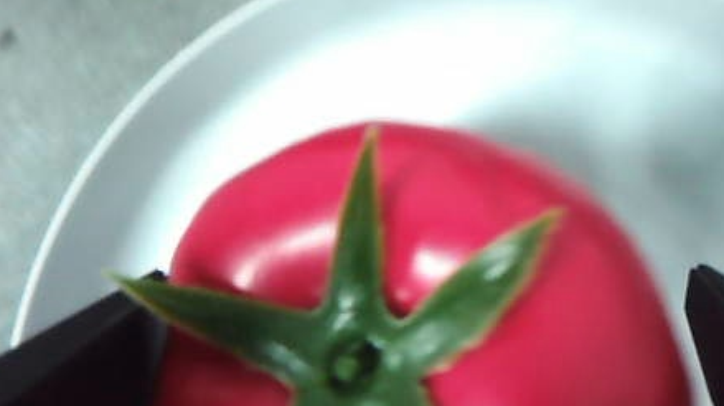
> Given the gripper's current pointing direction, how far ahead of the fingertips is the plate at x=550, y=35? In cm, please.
4.6
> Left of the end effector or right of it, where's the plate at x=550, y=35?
right
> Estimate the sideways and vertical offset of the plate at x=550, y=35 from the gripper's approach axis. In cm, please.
right 2.4, then up 3.1
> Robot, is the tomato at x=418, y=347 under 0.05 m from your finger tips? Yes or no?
Yes
